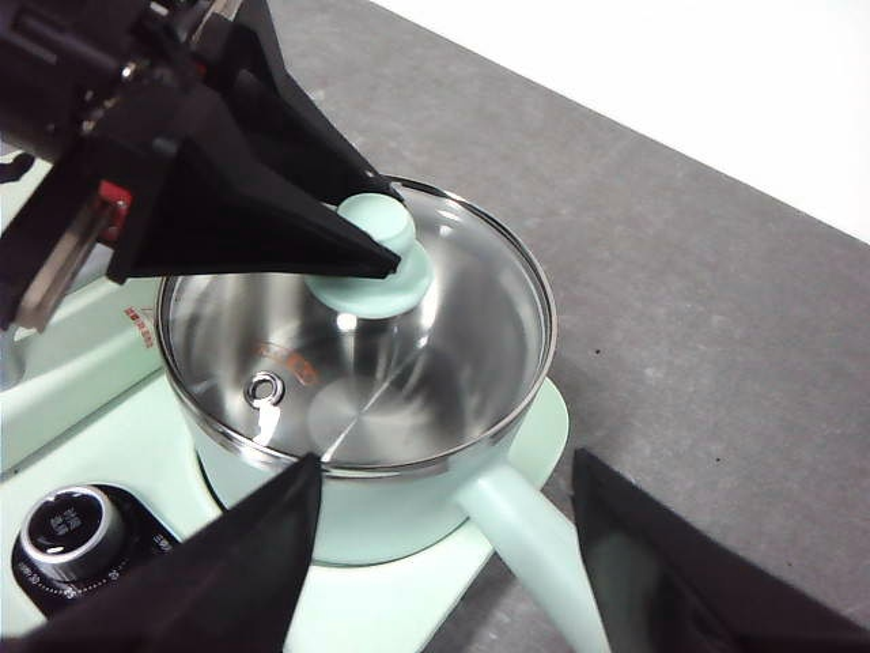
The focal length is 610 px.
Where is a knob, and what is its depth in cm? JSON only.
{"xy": [74, 529], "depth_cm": 24.2}
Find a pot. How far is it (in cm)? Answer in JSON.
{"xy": [316, 391], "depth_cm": 27.2}
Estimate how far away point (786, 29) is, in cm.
51.8
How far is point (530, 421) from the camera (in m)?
0.33
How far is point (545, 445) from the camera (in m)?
0.32
